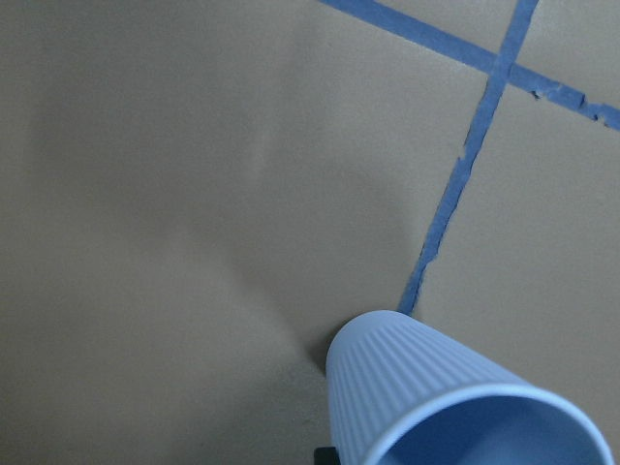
pixel <161, 372> camera depth	22.2 centimeters
pixel <266, 131> depth	20.8 centimeters
true distance pixel <190, 170> to pixel <161, 372>	10.0 centimeters
